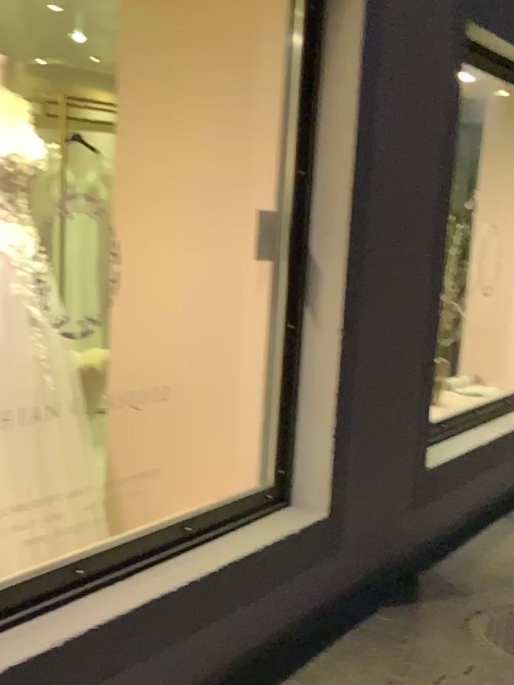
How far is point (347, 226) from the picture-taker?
3.81m

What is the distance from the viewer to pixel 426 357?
14.5ft

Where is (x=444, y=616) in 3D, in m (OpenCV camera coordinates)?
(0.63, 0.93, 3.99)

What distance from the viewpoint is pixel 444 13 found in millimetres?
4292

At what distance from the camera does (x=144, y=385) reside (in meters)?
4.03

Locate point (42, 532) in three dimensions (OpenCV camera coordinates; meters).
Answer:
(-0.63, 0.55, 3.45)

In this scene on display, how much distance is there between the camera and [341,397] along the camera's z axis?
12.8 ft

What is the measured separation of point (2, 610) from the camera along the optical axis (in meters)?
2.62

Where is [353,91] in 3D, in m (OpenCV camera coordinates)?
(0.30, -0.76, 3.76)

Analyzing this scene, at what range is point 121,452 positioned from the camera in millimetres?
4017

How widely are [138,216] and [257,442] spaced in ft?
2.76

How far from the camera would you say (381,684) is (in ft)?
11.0

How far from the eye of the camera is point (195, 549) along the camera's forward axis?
331 centimetres
